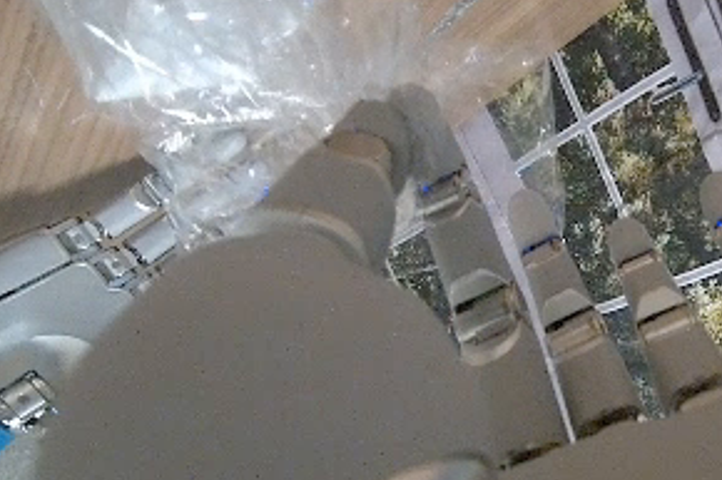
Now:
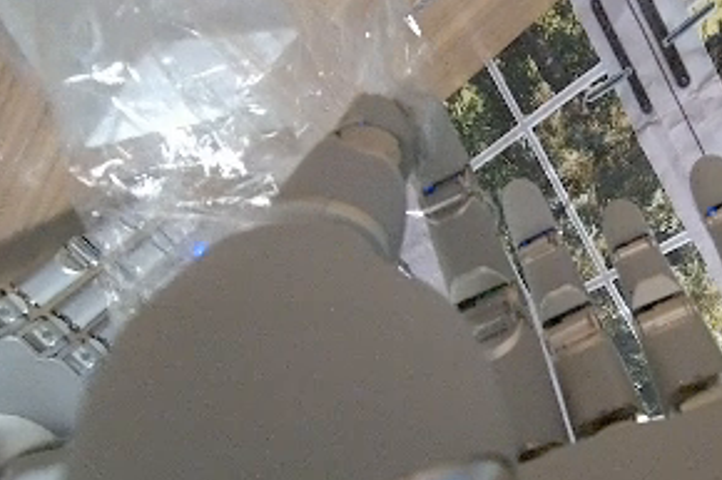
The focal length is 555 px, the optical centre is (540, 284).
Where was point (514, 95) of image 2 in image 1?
[576, 91]
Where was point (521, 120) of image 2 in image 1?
[581, 117]
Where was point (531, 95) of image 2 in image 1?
[594, 92]
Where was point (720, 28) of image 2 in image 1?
out of view
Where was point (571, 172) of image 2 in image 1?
[627, 176]
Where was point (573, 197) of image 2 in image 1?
[627, 202]
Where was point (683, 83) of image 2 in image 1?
out of view
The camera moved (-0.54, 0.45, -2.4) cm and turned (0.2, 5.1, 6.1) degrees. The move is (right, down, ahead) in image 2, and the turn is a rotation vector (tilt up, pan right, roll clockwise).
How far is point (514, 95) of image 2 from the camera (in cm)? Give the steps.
Same point in image 1: (576, 91)
Lens distortion: small, but non-square pixels can throw off triangulation
Estimated depth ≈ 65.7 cm
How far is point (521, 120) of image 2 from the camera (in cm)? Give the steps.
Same point in image 1: (581, 117)
Lens distortion: small, but non-square pixels can throw off triangulation
Estimated depth ≈ 66.5 cm
